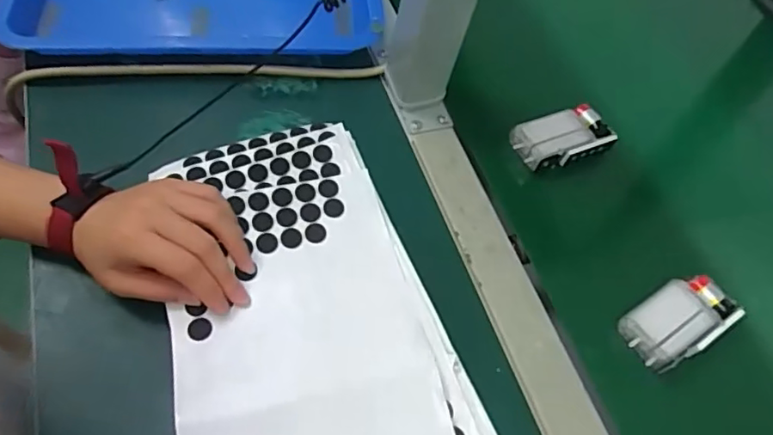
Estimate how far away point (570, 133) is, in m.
0.453
